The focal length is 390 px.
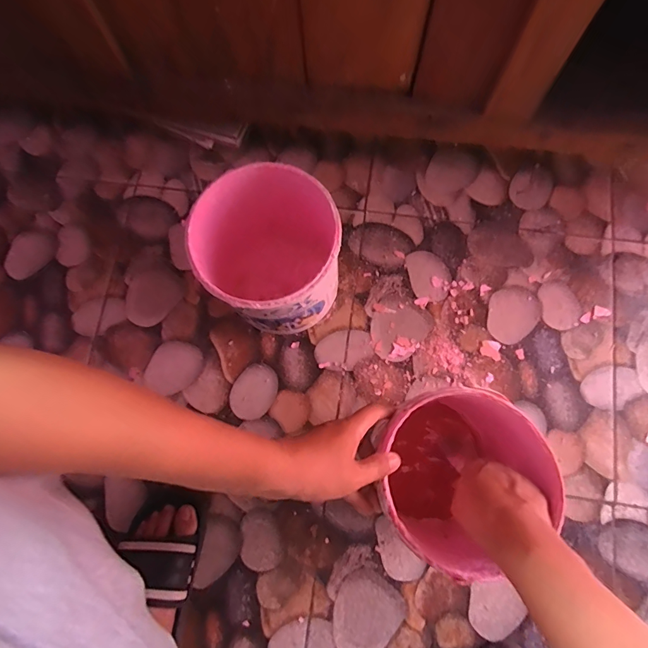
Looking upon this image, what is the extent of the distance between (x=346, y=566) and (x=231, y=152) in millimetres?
676

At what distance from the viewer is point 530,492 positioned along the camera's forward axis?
37.1cm

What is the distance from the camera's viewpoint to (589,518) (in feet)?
1.787

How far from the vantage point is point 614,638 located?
0.234m

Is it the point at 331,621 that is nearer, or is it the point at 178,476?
the point at 178,476

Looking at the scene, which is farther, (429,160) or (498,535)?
(429,160)

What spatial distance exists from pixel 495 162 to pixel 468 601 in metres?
0.670

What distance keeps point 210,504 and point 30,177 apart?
27.01 inches

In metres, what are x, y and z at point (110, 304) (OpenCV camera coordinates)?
(-0.354, -0.033, 0.649)

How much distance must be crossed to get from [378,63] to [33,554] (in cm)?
57.4

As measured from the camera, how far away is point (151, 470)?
0.274m

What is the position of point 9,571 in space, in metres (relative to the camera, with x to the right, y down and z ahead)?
(-0.184, 0.145, 0.229)

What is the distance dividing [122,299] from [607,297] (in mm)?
777

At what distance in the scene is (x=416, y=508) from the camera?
55.1 centimetres

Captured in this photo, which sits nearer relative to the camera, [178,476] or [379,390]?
[178,476]

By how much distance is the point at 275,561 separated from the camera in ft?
1.809

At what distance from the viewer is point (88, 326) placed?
2.118ft

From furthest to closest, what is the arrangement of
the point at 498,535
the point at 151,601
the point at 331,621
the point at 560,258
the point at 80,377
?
the point at 560,258 → the point at 331,621 → the point at 151,601 → the point at 498,535 → the point at 80,377

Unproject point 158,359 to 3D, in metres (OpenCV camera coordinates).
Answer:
(-0.265, 0.056, 0.625)

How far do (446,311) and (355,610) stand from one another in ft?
1.455

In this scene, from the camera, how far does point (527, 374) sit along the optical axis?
1.933ft

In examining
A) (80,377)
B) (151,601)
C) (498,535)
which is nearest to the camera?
(80,377)

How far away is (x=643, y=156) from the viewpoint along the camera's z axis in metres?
0.537
